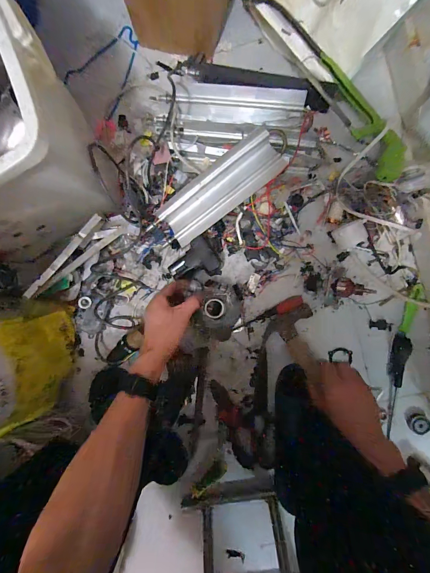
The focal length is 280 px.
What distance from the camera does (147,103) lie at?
62.9cm

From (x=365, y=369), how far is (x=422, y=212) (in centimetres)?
32.7

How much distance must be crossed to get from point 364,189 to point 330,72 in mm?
246

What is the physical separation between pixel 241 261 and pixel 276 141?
244 millimetres

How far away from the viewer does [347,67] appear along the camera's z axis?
548 millimetres

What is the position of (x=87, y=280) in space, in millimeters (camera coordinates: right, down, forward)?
(-274, -12, 598)

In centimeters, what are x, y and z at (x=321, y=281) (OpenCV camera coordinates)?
(22.5, -1.0, 58.9)

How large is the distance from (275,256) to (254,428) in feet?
1.226

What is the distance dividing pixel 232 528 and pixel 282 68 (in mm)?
1021

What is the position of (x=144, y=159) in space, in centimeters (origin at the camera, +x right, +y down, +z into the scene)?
(-15.7, -28.3, 62.0)

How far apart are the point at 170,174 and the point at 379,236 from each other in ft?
1.475

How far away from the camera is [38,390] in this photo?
54.1cm

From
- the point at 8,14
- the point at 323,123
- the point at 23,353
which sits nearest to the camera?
the point at 8,14

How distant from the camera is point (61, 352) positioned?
0.602 m

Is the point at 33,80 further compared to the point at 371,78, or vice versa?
the point at 371,78

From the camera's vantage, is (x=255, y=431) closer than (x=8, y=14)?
No

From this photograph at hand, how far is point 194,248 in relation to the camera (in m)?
0.567

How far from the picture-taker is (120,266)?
63.7cm

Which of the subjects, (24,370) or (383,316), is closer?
(24,370)

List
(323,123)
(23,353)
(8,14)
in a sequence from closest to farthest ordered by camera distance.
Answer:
(8,14)
(23,353)
(323,123)

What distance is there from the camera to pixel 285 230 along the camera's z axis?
0.590m

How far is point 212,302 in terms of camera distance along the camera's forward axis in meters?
0.576

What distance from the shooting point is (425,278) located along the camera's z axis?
54.9 cm
